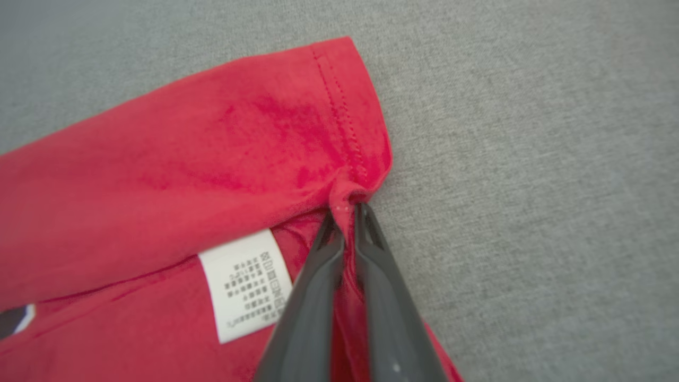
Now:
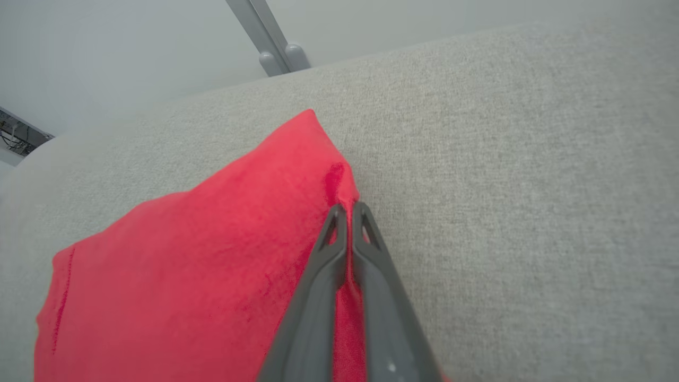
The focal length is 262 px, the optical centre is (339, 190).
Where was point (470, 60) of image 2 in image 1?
out of view
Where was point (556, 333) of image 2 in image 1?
[404, 108]
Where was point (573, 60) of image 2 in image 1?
out of view
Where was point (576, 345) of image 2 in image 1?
[422, 112]
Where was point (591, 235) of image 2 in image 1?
[424, 34]
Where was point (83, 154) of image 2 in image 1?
out of view
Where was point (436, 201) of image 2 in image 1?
[289, 40]
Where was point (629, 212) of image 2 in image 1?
[452, 13]
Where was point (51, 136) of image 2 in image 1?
out of view
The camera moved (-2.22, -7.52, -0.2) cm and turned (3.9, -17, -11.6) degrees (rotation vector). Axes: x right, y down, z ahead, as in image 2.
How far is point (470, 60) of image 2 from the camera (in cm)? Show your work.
Match in image 1: out of view, so can't triangulate
Depth ≈ 19.4 cm
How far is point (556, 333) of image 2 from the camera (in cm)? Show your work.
Match in image 1: (404, 108)
Lens distortion: too large to triangulate
Depth ≈ 10.1 cm
